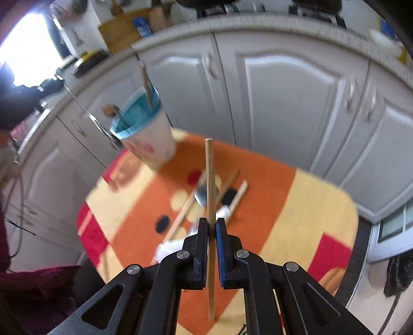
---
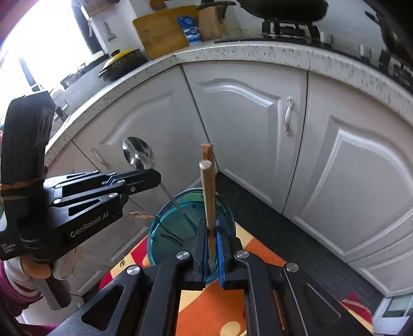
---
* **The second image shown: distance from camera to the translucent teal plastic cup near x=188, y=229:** 227 mm
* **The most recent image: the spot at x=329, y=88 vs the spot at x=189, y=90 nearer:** The spot at x=329, y=88
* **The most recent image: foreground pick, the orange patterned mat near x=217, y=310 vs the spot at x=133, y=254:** The orange patterned mat near x=217, y=310
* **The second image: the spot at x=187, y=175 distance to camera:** 825 mm
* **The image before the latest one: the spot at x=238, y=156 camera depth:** 310 mm
